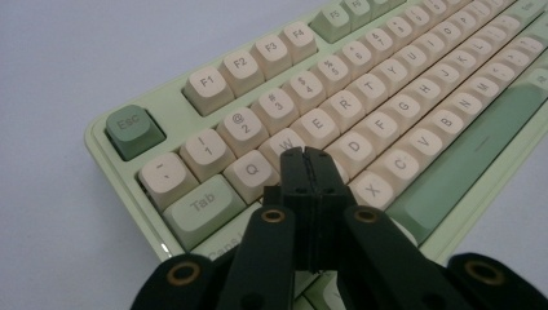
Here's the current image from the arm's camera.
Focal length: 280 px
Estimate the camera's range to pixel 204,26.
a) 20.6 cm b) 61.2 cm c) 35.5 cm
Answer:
a
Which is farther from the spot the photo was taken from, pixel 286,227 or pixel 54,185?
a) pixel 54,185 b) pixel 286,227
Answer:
a
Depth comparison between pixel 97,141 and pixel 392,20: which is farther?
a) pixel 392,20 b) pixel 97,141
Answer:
a
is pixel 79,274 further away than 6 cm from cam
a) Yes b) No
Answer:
a
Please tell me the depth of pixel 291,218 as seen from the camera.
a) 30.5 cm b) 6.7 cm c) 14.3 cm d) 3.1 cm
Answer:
b
